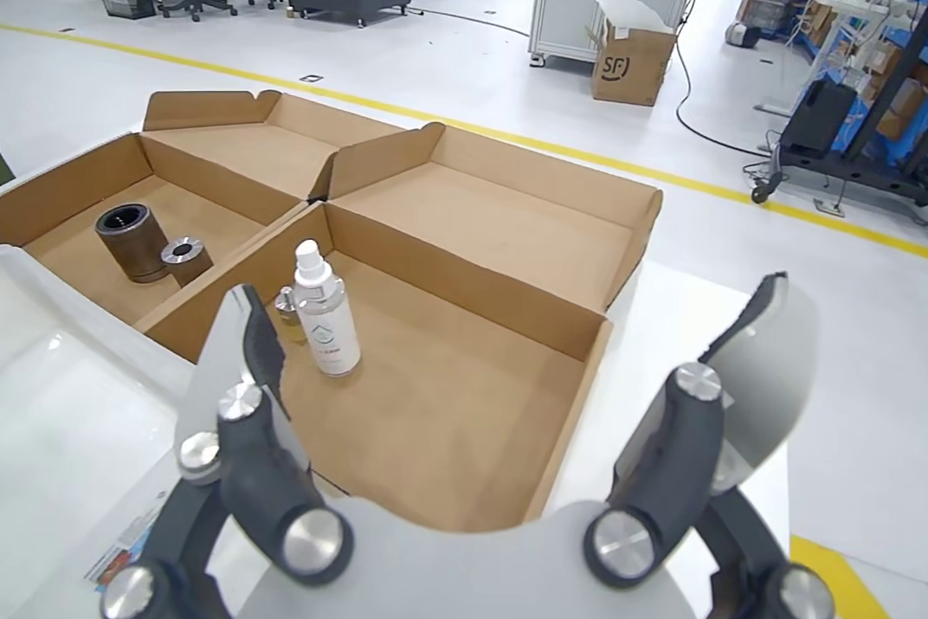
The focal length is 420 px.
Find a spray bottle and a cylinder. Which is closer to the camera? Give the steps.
Spray bottle: at (325, 320), depth: about 32.4 cm
Cylinder: at (128, 243), depth: about 40.2 cm
Compare the depths: 32.4 < 40.2
Closer to the camera: spray bottle
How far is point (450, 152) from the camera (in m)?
0.607
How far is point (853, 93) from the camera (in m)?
1.589
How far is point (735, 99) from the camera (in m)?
2.702
